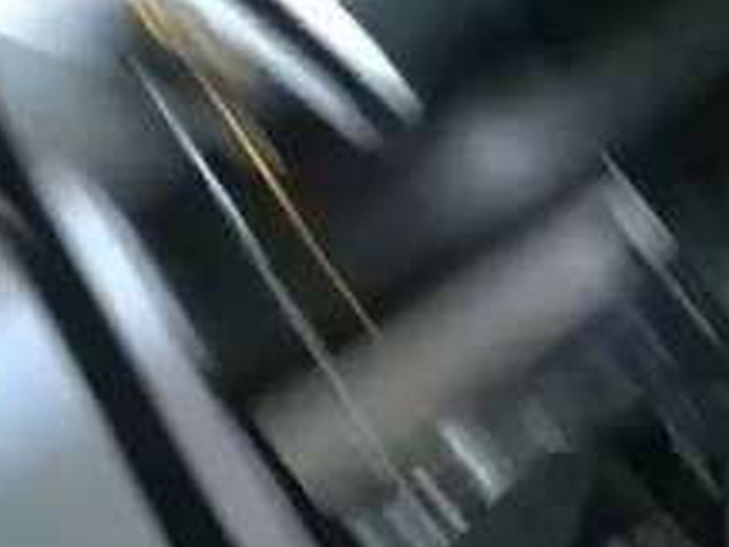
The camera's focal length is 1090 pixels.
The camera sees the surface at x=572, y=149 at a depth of 294.0 centimetres.
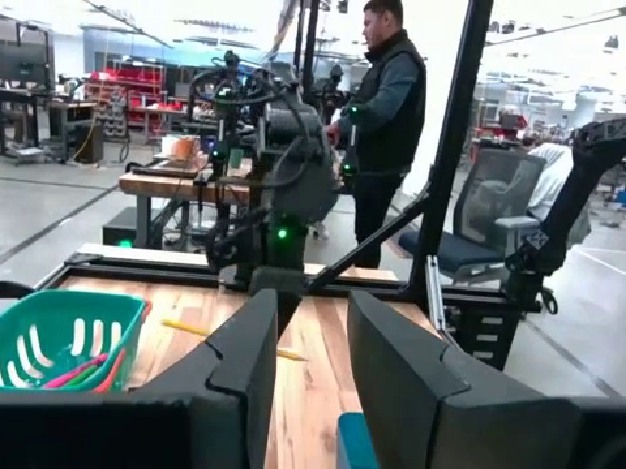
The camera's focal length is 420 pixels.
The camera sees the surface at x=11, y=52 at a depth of 484.1 centimetres.
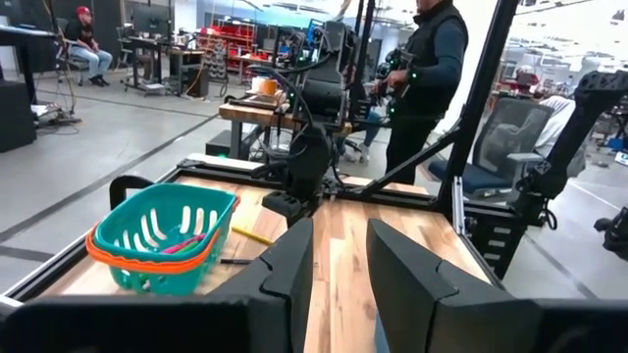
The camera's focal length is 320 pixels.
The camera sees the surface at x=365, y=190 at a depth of 87.8 centimetres.
